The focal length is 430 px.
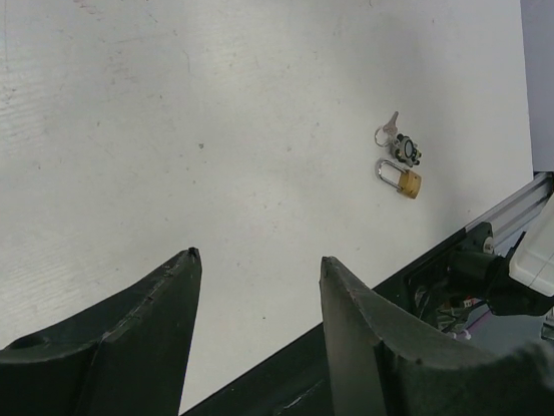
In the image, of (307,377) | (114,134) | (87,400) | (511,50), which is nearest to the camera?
(87,400)

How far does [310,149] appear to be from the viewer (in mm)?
444

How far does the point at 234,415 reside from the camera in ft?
1.379

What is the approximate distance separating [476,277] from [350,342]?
52.7 cm

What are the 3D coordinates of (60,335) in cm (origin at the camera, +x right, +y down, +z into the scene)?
(-4.0, 2.3, 7.8)

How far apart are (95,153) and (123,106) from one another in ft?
0.140

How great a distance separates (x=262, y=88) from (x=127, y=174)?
0.150m

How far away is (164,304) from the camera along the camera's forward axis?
0.343ft

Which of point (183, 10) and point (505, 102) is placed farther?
point (505, 102)

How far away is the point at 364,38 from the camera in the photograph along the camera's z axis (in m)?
0.474

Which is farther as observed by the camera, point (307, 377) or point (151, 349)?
point (307, 377)

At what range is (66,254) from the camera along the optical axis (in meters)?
0.321

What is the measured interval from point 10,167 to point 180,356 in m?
0.243

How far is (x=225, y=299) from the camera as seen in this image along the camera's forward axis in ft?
1.325

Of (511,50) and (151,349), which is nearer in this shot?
(151,349)

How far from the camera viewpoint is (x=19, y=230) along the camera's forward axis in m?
0.302

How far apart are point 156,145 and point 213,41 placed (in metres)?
0.104

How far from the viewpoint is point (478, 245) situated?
63.1 cm

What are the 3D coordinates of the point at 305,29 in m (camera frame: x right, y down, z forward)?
(0.027, -0.175, 0.427)

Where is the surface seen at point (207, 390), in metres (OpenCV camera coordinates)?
(-0.065, 0.170, 0.402)

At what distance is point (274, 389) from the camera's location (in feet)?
1.464

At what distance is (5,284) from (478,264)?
51.8 cm

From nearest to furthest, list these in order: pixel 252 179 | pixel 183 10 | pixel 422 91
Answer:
pixel 183 10 < pixel 252 179 < pixel 422 91
